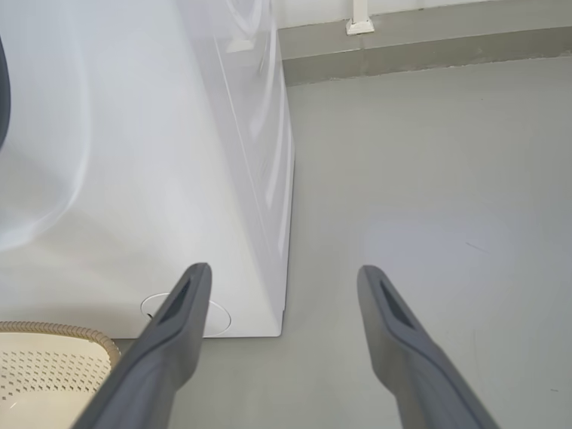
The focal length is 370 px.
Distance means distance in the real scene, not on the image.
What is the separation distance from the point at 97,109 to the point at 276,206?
265 millimetres

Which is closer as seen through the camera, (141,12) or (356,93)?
(141,12)

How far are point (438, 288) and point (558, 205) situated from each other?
24.7cm

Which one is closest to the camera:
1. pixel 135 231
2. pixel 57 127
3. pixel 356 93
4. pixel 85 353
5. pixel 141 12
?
pixel 141 12

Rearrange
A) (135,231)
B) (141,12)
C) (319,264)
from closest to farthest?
(141,12) → (135,231) → (319,264)

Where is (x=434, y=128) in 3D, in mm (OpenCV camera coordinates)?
(300, -173, 747)

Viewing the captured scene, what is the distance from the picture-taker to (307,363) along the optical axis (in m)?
0.456

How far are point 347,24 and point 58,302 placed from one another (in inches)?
36.82

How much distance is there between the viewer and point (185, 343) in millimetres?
77

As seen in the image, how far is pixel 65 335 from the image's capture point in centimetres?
38.4

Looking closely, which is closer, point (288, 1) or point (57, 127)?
point (57, 127)

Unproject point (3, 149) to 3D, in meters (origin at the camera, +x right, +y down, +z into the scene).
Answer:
(-0.236, -0.054, 0.293)

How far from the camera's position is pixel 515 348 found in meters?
0.430

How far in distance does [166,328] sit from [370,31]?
1.036 metres

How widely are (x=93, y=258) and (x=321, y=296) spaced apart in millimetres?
298

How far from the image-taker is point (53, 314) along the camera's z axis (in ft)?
1.506

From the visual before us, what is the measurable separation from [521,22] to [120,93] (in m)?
0.993

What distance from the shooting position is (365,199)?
638mm

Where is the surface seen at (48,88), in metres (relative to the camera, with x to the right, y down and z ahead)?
(-0.169, -0.090, 0.251)

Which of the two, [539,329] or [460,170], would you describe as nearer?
[539,329]

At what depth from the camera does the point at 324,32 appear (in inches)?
38.71

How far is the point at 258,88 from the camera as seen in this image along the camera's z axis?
0.390m

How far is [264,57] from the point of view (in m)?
0.440
